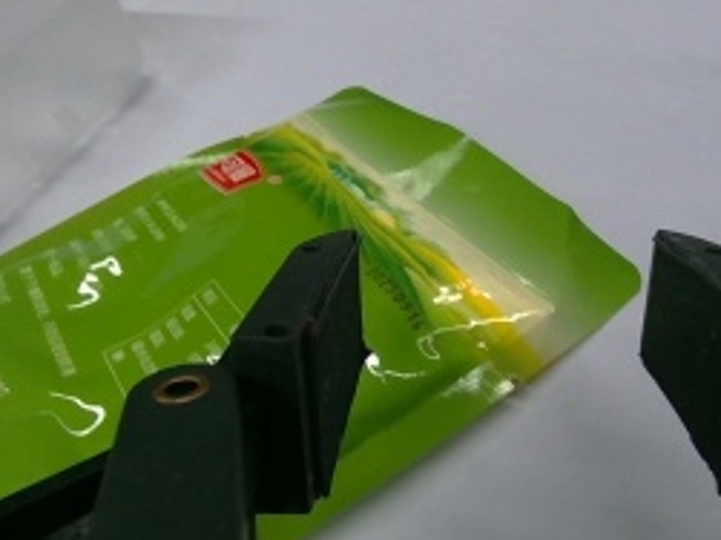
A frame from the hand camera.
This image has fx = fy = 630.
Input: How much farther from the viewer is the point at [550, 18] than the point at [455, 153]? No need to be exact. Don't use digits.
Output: five centimetres
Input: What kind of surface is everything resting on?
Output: It is a plain, pale surface that looks white or light grey.
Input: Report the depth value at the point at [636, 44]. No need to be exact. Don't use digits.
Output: twenty-five centimetres
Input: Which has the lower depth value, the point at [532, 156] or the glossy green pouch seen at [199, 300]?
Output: the glossy green pouch seen at [199, 300]
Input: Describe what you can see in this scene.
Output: A shiny green package with a red logo, pale printed text and a yellow and green design lies on a plain pale surface. Two black gripper fingers reach in from the lower left and the right, with the left one in front of the package. Something whitish and translucent is partly visible in the upper left corner.
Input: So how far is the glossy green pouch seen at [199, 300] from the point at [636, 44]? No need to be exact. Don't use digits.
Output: twenty centimetres
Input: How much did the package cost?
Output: The photo can't show its price.
